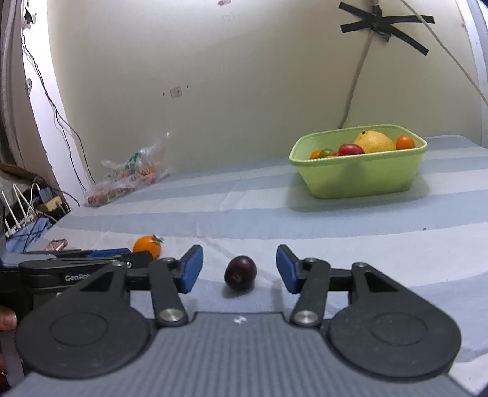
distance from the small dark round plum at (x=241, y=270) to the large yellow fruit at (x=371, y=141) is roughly 20 centimeters
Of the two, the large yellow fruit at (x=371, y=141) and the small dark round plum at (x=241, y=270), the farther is the large yellow fruit.
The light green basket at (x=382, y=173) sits 21 centimeters from the camera.
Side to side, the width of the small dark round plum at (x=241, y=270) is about 2 centimeters.
